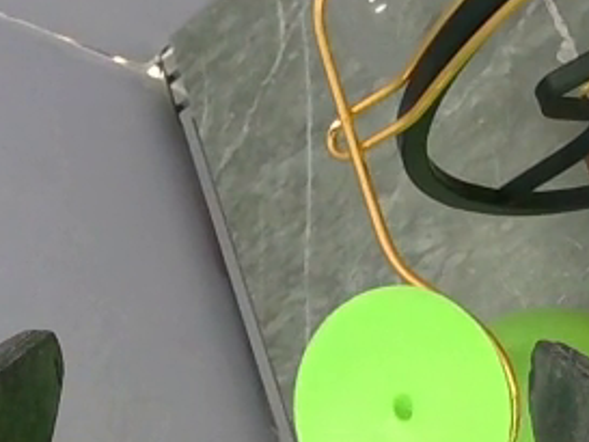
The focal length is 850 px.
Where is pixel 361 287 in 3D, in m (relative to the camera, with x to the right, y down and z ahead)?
(0.045, 0.046, 0.573)

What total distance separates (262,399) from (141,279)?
0.130m

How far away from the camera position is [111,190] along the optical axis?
61.9 cm

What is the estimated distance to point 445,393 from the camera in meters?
0.247

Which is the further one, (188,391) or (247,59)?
(247,59)

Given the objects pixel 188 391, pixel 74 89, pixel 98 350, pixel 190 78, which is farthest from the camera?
pixel 190 78

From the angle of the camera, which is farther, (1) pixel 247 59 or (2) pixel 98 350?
(1) pixel 247 59

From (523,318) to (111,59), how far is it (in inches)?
18.54

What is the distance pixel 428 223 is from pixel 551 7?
0.506 ft

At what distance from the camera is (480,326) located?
244mm

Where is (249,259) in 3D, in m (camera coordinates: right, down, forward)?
(-0.034, 0.029, 0.633)

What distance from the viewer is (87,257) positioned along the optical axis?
565 mm

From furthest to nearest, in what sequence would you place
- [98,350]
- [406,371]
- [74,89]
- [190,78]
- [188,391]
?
[190,78]
[74,89]
[188,391]
[98,350]
[406,371]

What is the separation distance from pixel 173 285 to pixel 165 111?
18.2 cm

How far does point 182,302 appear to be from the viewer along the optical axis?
620 mm

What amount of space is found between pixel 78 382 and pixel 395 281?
21.1 cm

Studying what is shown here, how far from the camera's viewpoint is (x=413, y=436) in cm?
25.2

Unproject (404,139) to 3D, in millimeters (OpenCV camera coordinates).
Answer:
(40, -30, 310)

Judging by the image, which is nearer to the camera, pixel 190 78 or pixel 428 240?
pixel 428 240

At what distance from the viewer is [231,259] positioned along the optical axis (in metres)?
0.655

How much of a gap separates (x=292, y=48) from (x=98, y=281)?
8.89 inches

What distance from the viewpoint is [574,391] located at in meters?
0.122

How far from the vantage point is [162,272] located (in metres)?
0.619
